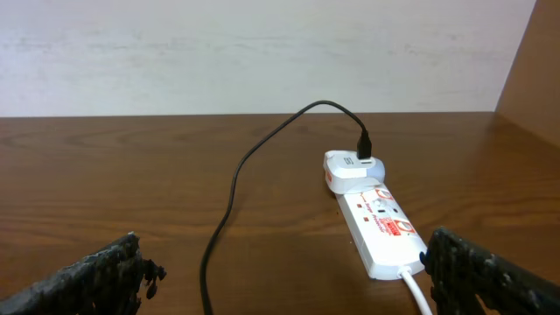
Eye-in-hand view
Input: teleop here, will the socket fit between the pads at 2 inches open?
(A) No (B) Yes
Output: (A)
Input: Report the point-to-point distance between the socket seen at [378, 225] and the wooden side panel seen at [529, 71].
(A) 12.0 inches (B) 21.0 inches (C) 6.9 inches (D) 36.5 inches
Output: (B)
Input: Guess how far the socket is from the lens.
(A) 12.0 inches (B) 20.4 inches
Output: (A)
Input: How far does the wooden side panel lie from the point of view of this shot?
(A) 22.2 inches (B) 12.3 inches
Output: (A)
